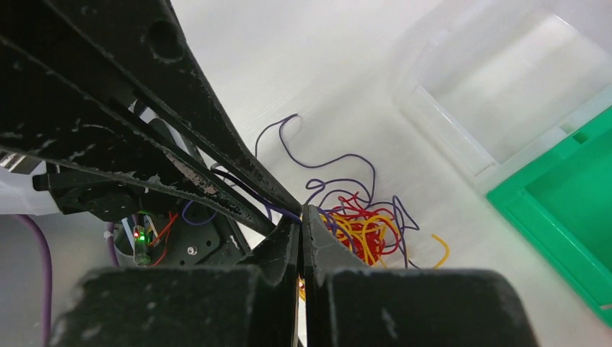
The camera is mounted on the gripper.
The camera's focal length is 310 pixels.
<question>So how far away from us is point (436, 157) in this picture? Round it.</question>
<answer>It's 30 centimetres away.</answer>
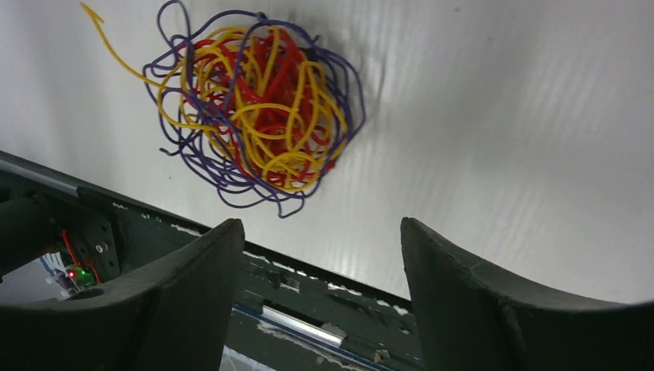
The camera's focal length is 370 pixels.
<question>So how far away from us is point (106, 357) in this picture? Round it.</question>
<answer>It's 6 centimetres away.</answer>
